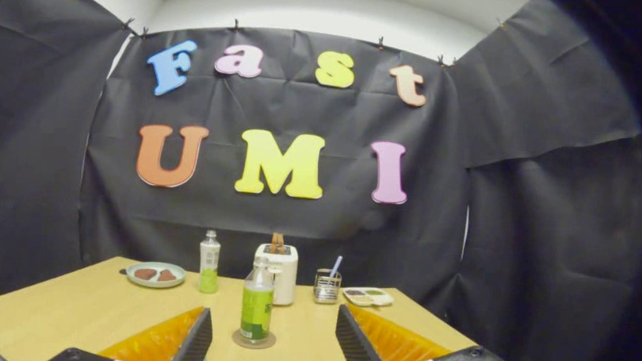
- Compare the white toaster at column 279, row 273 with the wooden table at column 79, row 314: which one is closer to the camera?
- Going with the wooden table.
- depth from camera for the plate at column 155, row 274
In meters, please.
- The camera is 0.64 m from the plate at column 155, row 274.
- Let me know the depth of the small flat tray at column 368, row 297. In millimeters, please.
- 752 mm or so.
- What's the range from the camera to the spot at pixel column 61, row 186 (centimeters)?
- Depth: 65 cm.
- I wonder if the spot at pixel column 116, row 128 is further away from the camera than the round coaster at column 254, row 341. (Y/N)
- Y.
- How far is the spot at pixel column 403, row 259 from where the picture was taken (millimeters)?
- I'd estimate 1035 mm.
